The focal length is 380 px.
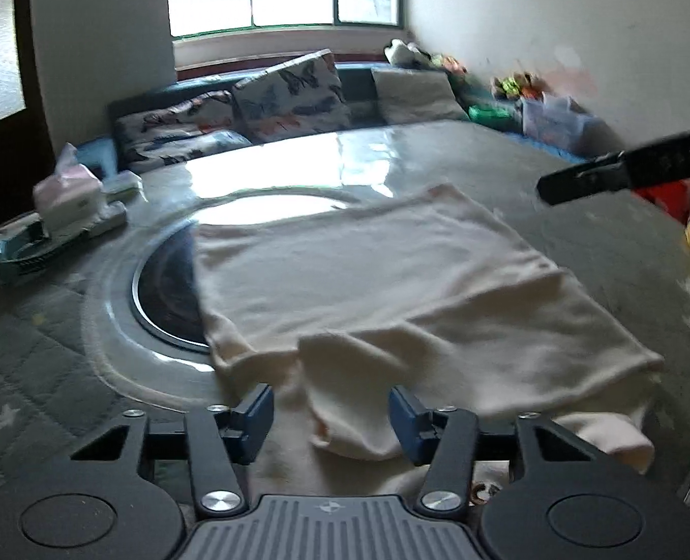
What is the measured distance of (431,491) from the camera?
63 mm

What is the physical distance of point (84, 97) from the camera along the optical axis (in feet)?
4.85

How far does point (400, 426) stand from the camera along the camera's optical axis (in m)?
0.11

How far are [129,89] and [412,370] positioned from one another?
2.14 metres

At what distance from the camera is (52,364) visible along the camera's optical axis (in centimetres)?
20.5

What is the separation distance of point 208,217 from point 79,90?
1.90 metres

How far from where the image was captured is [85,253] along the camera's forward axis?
32.9cm

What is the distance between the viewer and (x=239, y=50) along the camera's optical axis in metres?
2.26

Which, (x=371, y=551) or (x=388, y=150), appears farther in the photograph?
(x=388, y=150)

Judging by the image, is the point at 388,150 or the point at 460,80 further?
the point at 460,80

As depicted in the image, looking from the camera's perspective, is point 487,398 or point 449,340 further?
point 449,340

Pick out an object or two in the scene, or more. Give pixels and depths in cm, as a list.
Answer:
- table (278, 167): 50.6 cm

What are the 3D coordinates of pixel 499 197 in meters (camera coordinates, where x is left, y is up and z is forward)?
(-0.187, 0.102, 0.426)

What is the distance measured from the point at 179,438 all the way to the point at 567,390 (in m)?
0.20

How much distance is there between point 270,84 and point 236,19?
1117 mm

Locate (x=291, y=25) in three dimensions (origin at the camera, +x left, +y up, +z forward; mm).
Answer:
(404, 2032, 2474)

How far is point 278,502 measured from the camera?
0.191 ft

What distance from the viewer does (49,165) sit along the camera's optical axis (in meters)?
1.57
